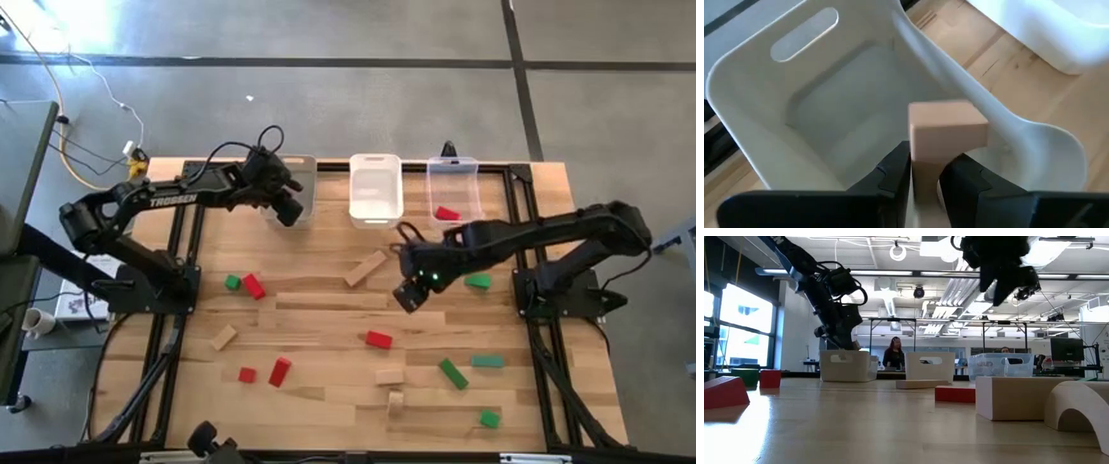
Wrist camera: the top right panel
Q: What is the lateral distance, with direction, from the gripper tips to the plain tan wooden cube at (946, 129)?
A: Right by 0.005 m.
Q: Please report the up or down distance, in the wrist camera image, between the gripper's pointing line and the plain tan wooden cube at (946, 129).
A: Up by 0.024 m.
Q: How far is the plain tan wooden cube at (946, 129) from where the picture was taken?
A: 0.077 m.
